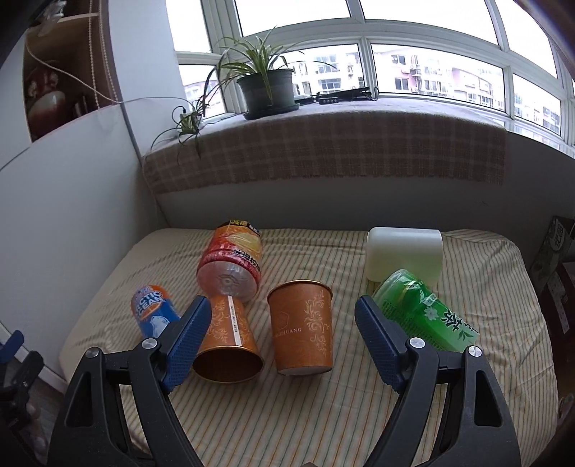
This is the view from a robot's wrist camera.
Prompt: From where the camera stands, is the green bottle near (428,314) or the spot at pixel (125,333) closer? Return JSON.
Response: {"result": "green bottle near (428,314)"}

Prompt: Camera-to-white cup near (404,253) range? I need it in millimeters. Return JSON.
Response: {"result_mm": 222}

Prompt: From where the camera sits, does the potted plant near (268,90) lie nearer than the striped cloth near (288,413)? Return JSON.
Response: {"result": false}

Prompt: Find the depth of the spot at pixel (190,171). I need it in millimeters. Return JSON.
Response: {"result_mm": 512}

Prompt: Report the depth value at the spot at pixel (272,350). I need it in millimeters. Return JSON.
Response: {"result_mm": 227}

Prompt: Does the spot at pixel (130,347) appear deeper in the image than the spot at pixel (203,200)? Return JSON.
Response: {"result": false}

Prompt: How far is the red bottle near (232,266) from where the picture was taken? I need it in millimeters. Return JSON.
Response: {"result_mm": 249}

